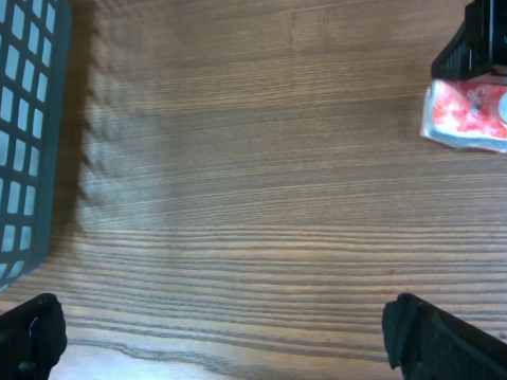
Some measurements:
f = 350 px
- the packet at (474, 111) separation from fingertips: 11.9 in
